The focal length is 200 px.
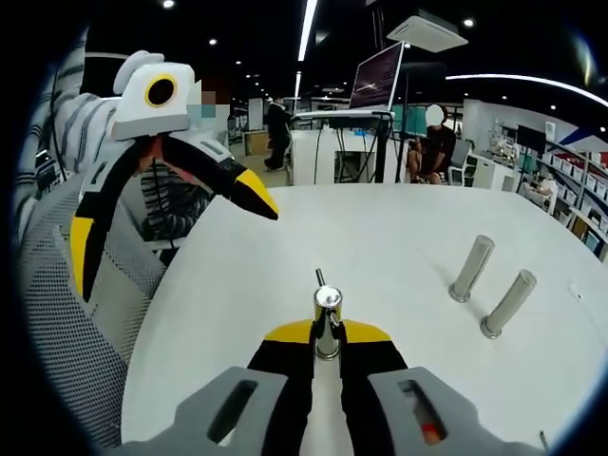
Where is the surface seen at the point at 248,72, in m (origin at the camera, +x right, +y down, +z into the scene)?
(-1.661, -3.864, 3.522)

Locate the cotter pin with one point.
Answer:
(320, 277)

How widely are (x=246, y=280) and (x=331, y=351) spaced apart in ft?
0.354

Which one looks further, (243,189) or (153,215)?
(153,215)

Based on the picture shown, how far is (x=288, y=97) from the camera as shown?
4292 mm

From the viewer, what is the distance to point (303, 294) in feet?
0.563

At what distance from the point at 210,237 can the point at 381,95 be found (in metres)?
0.557

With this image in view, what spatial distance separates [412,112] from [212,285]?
1811 mm

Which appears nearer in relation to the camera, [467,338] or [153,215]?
[467,338]

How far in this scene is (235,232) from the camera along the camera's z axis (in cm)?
26.3

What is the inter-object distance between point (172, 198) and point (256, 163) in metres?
4.014

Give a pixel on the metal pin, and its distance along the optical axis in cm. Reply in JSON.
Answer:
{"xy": [328, 318], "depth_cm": 9.5}

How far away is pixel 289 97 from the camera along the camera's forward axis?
169.08 inches

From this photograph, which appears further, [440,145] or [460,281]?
[440,145]

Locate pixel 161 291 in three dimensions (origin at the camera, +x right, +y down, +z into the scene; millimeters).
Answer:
(-164, 62, 158)

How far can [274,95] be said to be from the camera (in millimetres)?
4161

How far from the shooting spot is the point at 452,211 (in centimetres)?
33.4

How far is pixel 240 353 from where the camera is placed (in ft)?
0.384

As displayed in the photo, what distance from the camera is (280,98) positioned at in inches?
161.90
